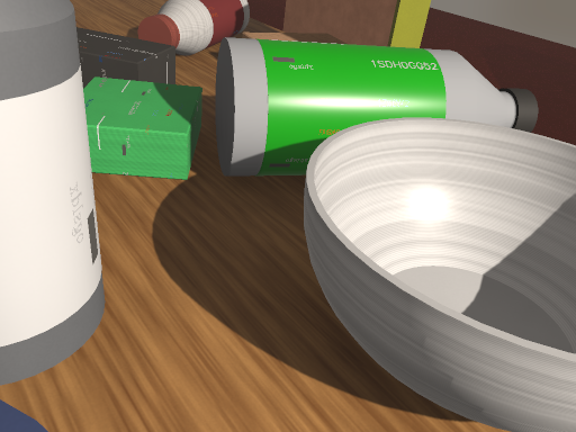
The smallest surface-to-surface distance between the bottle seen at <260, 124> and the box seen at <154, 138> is 0.4 inches.
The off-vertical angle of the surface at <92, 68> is 0 degrees.
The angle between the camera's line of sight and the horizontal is 32 degrees.
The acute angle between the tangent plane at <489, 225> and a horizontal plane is 49 degrees.
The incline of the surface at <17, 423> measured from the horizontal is 0 degrees.
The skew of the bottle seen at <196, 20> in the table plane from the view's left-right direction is 72 degrees.
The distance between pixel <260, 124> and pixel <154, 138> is 2.2 inches.
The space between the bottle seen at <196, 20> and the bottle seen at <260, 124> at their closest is 5.5 inches.
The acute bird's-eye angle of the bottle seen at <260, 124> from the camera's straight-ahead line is 72 degrees.
